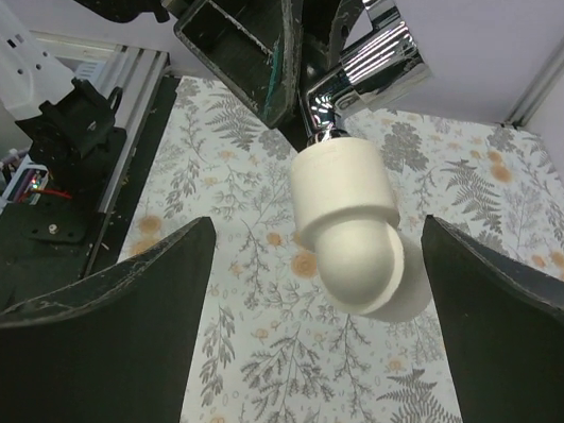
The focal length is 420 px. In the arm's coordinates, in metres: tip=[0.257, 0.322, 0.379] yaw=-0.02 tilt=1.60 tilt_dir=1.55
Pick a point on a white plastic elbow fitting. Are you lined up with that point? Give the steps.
White plastic elbow fitting: at (371, 268)
Where the gripper would land if lowered straight down: (317, 228)
Offset right in the image ≈ 0.012 m
Offset up in the image ≈ -0.024 m
Image right, in the arm's axes = (cos(yaw), sin(yaw)) = (cos(-0.02), sin(-0.02)) = (1.000, -0.020)
Image up, in the arm's axes = (-sin(yaw), cos(yaw)) = (0.020, 1.000)
Move = offset right × image right + offset up × image up = 0.012 × (1.000, -0.020) + (-0.024) × (0.020, 1.000) = (0.012, -0.024) m
Goal = tip + move = (0.257, 0.322) + (0.012, -0.024) = (0.269, 0.298) m
Length of the move = √(0.012² + (-0.024)²) = 0.027 m
Lined up (within 0.02 m)? 0.027 ≥ 0.02, so no
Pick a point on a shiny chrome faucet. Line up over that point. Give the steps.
Shiny chrome faucet: at (382, 65)
Where the gripper would land if lowered straight down: (317, 228)
Offset right in the image ≈ 0.019 m
Offset up in the image ≈ 0.056 m
Image right, in the arm's axes = (cos(yaw), sin(yaw)) = (cos(-0.02), sin(-0.02)) = (1.000, -0.020)
Image up, in the arm's axes = (-sin(yaw), cos(yaw)) = (0.020, 1.000)
Move = offset right × image right + offset up × image up = 0.019 × (1.000, -0.020) + 0.056 × (0.020, 1.000) = (0.020, 0.056) m
Goal = tip + move = (0.257, 0.322) + (0.020, 0.056) = (0.277, 0.378) m
Length of the move = √(0.020² + 0.056²) = 0.059 m
Lined up already (within 0.02 m)? 0.059 ≥ 0.02, so no
